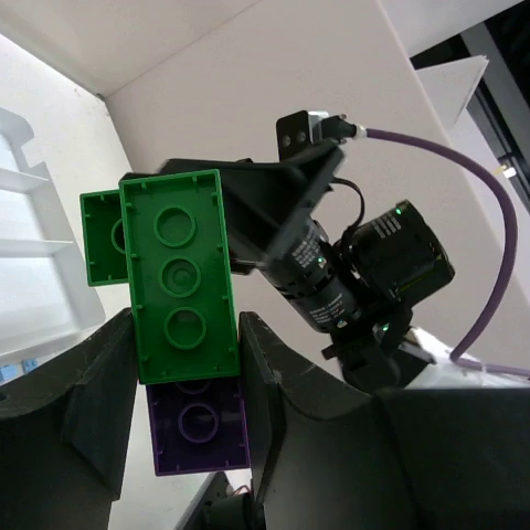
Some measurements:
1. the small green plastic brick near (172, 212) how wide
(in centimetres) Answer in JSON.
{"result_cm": 3.1}
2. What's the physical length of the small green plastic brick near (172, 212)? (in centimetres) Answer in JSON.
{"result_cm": 6.3}
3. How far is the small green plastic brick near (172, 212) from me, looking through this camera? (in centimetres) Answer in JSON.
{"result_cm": 13.7}
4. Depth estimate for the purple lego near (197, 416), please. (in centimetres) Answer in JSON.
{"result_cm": 14.3}
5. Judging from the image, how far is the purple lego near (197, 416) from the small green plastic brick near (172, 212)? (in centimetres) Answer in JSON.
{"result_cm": 6.7}
